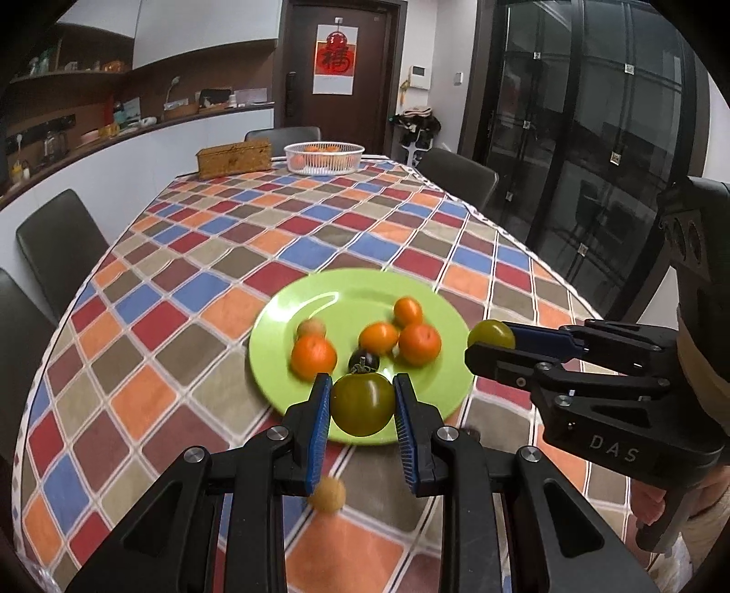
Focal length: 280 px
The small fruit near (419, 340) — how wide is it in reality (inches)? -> I'd put it at 1.6 inches.
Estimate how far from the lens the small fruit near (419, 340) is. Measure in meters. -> It's about 0.248 meters away.
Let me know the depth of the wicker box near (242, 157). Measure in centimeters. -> Depth: 75.6 centimeters.
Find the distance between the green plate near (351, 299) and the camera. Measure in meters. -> Roughly 0.328 meters from the viewpoint.
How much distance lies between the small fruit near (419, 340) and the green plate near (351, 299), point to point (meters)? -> The distance is about 0.110 meters.
